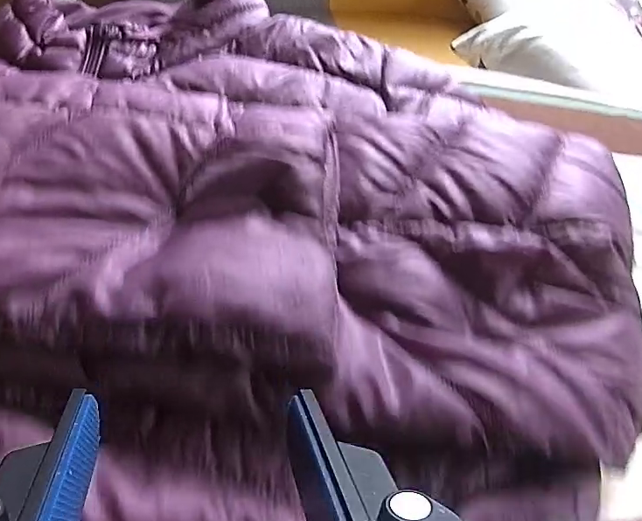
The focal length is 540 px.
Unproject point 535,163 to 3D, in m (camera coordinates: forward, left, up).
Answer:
(0.208, -0.090, 0.039)

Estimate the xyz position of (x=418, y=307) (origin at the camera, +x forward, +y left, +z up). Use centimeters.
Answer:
(16.4, -3.0, -1.4)

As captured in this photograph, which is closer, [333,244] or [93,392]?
[93,392]

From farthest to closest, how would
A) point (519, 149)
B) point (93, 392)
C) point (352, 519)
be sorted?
point (519, 149), point (93, 392), point (352, 519)

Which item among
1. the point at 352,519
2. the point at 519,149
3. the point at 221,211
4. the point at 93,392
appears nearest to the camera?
the point at 352,519

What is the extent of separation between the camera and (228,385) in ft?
0.457

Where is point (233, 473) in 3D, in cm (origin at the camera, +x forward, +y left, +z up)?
(13.4, 2.2, -5.7)

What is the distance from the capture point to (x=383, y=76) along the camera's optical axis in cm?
27.2

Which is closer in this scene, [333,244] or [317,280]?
[317,280]

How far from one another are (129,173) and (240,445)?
0.300ft

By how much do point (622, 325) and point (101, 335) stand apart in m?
0.169

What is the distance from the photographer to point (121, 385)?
0.137 meters

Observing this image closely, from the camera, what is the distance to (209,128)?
18.6 cm

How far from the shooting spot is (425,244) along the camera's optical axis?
181 mm

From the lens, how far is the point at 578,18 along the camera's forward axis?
590 millimetres

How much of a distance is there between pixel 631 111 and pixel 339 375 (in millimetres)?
339

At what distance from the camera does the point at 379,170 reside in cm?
19.9

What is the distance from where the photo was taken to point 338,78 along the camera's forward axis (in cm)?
26.9

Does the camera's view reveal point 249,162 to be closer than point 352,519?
No

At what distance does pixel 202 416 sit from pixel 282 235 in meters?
0.057

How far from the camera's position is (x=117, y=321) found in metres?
0.133

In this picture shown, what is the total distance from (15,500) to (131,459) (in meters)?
0.061

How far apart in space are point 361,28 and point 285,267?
789 millimetres
